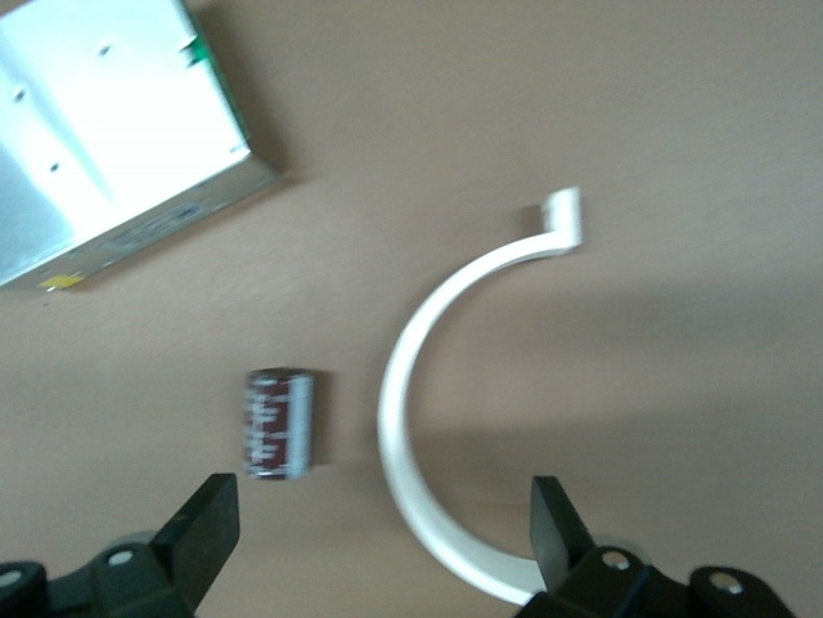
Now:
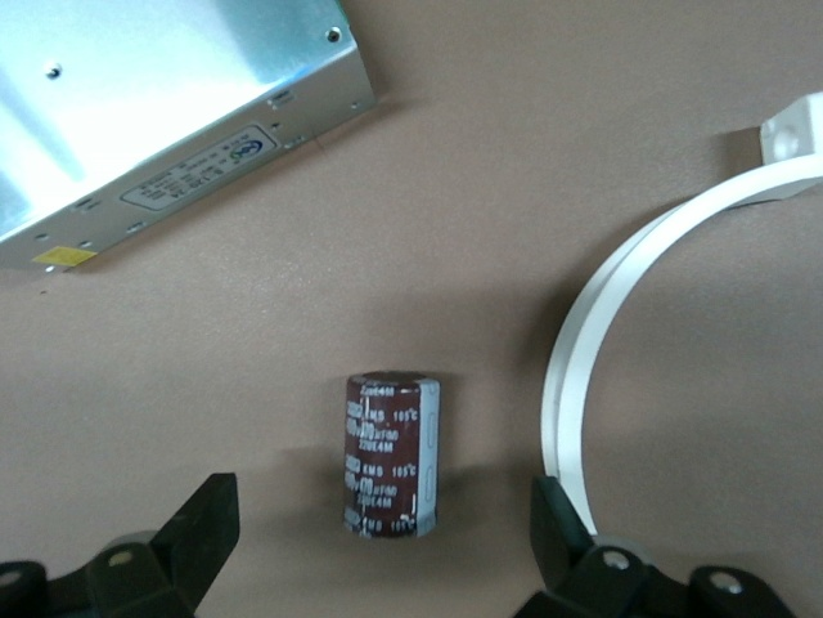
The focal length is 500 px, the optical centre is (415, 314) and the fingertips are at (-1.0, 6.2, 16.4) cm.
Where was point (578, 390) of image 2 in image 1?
[392, 387]
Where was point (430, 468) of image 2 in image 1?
[302, 434]
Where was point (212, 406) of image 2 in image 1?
[164, 388]
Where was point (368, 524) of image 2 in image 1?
[256, 470]
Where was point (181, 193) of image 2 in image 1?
[141, 240]
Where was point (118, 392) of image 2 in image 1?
[98, 376]
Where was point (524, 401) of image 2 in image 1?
[374, 391]
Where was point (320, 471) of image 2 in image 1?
[235, 436]
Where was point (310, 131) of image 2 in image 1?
[233, 199]
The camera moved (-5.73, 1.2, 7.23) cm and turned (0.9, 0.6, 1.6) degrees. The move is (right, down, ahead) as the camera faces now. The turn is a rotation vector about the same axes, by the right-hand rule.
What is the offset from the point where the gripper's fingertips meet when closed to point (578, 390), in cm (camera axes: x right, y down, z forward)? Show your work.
Match in image 1: (392, 387)
Lens distortion: small
With the camera's turn undone = (392, 387) rotated by (-0.9, -0.6, -1.6) degrees = (389, 396)
Shift in x = 389 - 578 = -189 px
Pixels from centre = 389 - 415 = -26 px
Depth = (focal length * move right - pixels from centre * move ahead) / shift = (500 * (-5.73) - (-26) * 7.23) / (-189) = (-2865 - (-187.98)) / (-189) = -2677.02 / (-189) = 14.2 cm
Right of the camera = (x - centre x) * depth / focal length = (578 - 415) * 14.2 / 500 = 4.6 cm
Down from the camera = (y - centre y) * depth / focal length = (390 - 314) * 14.2 / 500 = 2.2 cm
Offset = (right, down, depth) - fingertips = (4.6, 2.2, 14.2) - (-1.0, 6.2, 16.4) = (5.6, -4.0, -2.2) cm
Between the fingers? no
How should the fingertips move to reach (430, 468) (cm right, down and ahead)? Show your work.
Match in image 1: (302, 434)
Lens distortion: small
With the camera's turn undone = (302, 434) rotated by (-0.9, -0.6, -1.6) degrees = (300, 446)
Shift in x = 300 - 430 = -130 px
Pixels from centre = 300 - 415 = -115 px
Depth = (focal length * move right - pixels from centre * move ahead) / shift = (500 * (-5.73) - (-115) * 7.23) / (-130) = (-2865 - (-831.45)) / (-130) = -2033.55 / (-130) = 15.6 cm
Right of the camera = (x - centre x) * depth / focal length = (430 - 415) * 15.6 / 500 = 0.5 cm
Down from the camera = (y - centre y) * depth / focal length = (468 - 314) * 15.6 / 500 = 4.8 cm
Offset = (right, down, depth) - fingertips = (0.5, 4.8, 15.6) - (-1.0, 6.2, 16.4) = (1.5, -1.4, -0.8) cm
Between the fingers? maybe
